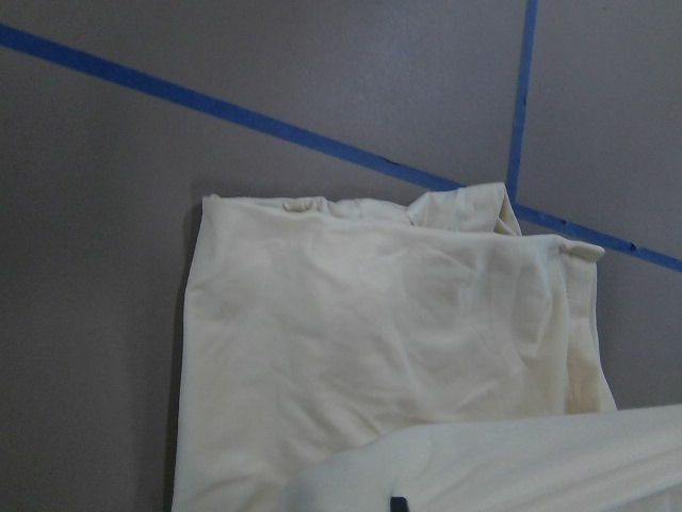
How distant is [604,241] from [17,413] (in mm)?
396

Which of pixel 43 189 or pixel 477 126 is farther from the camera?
pixel 477 126

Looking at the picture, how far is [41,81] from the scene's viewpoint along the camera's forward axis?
0.789 feet

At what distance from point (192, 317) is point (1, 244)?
93 mm

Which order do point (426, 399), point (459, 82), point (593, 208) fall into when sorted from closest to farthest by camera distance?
point (426, 399) → point (459, 82) → point (593, 208)

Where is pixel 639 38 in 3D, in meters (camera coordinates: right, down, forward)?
(0.252, -0.186, 0.416)

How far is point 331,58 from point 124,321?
193 mm

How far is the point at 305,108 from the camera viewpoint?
29.4 cm

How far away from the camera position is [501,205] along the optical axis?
32.1cm

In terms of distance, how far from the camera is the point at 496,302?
1.081ft

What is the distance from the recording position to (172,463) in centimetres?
25.4

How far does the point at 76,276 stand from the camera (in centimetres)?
24.2

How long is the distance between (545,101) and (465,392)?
22.0 cm

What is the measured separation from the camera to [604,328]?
0.380m

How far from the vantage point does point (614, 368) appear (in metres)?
0.382

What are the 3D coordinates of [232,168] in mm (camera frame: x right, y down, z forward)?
(-60, -50, 275)

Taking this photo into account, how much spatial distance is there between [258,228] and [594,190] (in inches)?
10.56

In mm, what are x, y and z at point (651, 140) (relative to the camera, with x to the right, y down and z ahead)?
(259, -99, 413)

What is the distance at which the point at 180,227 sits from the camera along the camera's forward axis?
26.2 centimetres

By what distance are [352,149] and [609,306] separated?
238mm

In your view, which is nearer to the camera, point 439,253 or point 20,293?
point 20,293

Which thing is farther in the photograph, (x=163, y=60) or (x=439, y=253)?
(x=439, y=253)

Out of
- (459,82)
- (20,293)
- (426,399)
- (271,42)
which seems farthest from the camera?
(459,82)
